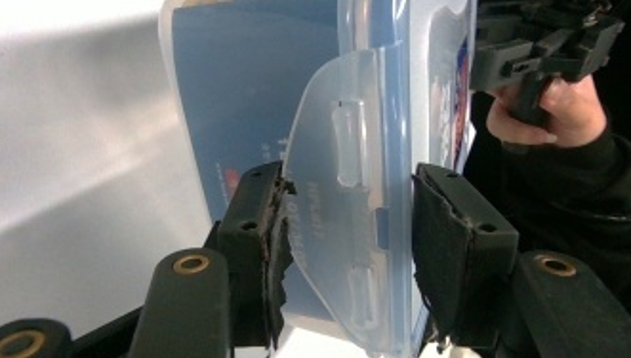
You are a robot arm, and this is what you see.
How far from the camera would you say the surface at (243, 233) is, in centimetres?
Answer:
7.6
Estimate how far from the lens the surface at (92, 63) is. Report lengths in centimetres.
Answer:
15.3
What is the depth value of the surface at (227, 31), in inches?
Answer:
4.3
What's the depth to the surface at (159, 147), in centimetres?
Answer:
16.1
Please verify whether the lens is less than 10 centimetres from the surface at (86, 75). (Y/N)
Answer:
N.
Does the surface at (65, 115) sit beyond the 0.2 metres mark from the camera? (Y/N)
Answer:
N.
